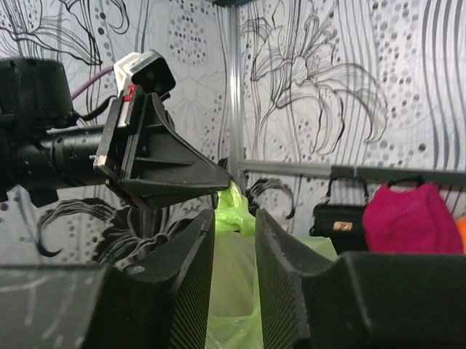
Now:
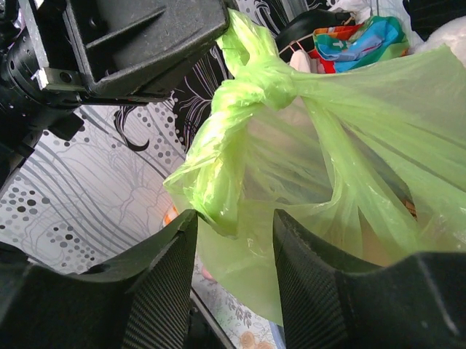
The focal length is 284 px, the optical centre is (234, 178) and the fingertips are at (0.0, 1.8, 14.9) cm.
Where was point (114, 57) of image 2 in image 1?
[144, 171]
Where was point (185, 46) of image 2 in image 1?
[199, 186]
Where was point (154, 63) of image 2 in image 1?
[175, 186]
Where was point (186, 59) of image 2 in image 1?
[193, 193]
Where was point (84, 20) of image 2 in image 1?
[140, 145]
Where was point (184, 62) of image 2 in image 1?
[189, 195]
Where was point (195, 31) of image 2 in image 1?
[208, 182]
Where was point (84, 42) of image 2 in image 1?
[135, 155]
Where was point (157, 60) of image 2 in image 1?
[178, 186]
